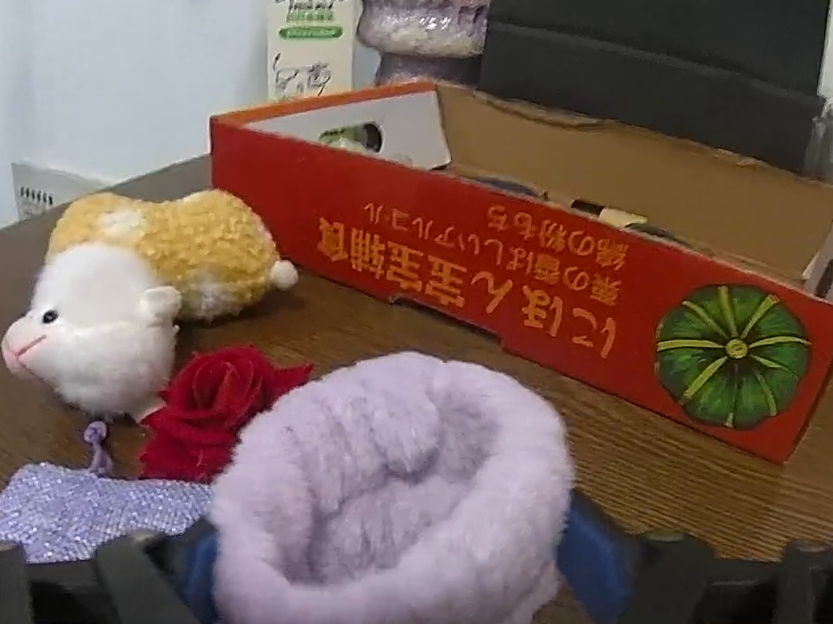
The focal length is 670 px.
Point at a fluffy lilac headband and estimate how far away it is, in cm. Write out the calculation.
Position in the image: (391, 514)
Edges: (212, 521), (565, 516)
Size in pixels = sqrt((565 - 212)^2 + (521 - 516)^2) = 353 px
Physical size ≈ 6.2 cm
Distance = focal length * physical size / size in pixels = 670 * 6.2 / 353 = 11.8 cm
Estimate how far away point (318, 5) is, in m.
0.478
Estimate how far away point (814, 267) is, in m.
0.352
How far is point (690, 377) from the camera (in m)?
0.234
